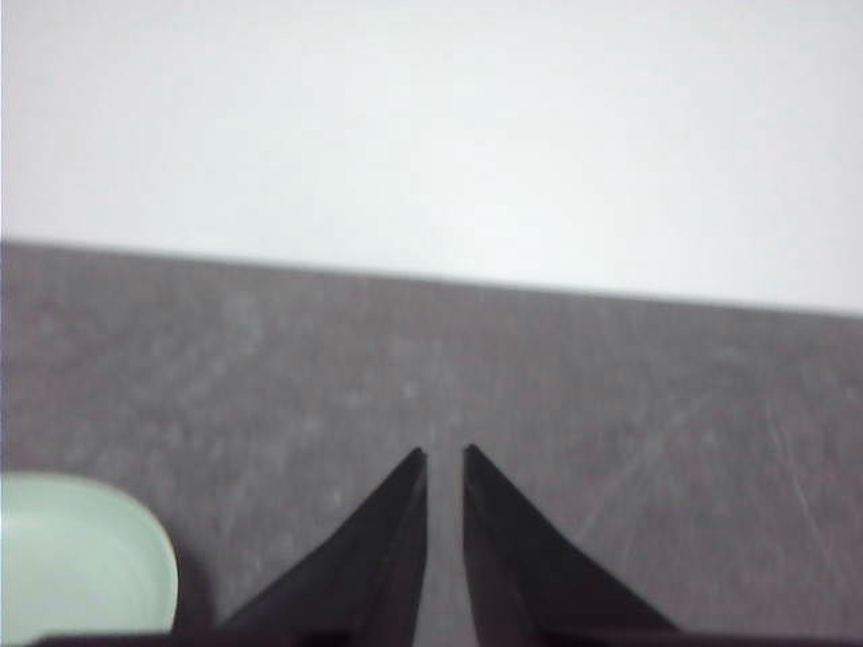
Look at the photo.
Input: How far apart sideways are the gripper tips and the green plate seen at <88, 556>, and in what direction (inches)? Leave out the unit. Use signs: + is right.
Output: -6.9
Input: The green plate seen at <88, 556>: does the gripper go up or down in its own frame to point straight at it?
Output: down
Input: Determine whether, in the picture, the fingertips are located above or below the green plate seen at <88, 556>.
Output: above
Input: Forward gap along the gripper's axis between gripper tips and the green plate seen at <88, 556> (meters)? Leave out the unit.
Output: 0.134
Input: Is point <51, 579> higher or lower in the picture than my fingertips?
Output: lower
